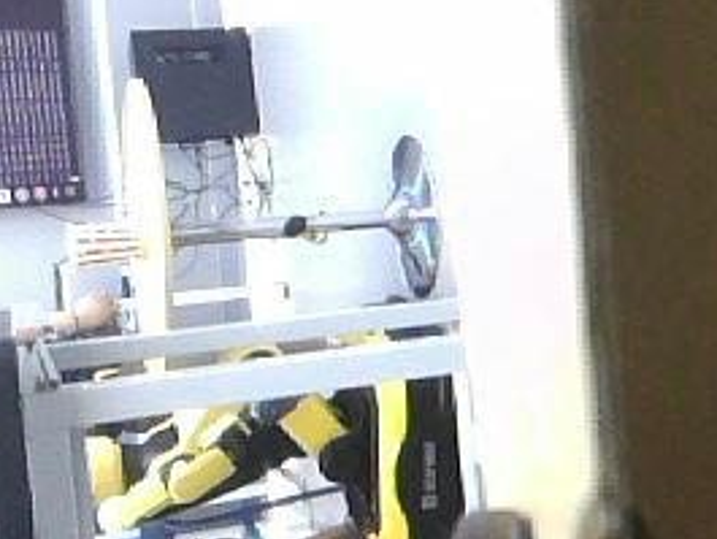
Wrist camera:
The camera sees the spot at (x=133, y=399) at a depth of 160 cm.
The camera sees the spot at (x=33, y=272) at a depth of 467 cm.
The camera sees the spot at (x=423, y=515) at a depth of 298 cm.
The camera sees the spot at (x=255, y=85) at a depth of 427 cm.
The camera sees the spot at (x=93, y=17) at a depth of 461 cm.
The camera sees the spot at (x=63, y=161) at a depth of 466 cm.
